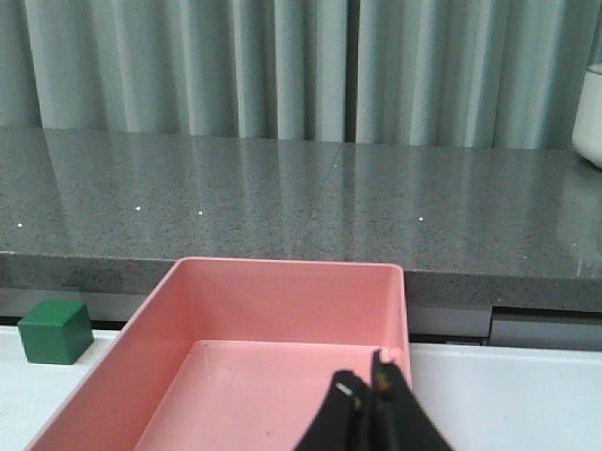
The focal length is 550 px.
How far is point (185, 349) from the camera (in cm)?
59.7
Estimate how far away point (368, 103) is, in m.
1.174
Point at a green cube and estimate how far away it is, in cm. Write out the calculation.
Pixel: (57, 332)
Edges: (55, 301), (55, 363)
Size in pixels = 363 - 301 = 62 px
Actual size ≈ 6.7 cm
Distance = focal length × actual size / size in pixels = 550 × 6.7 / 62 = 59.4 cm
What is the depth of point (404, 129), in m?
1.204
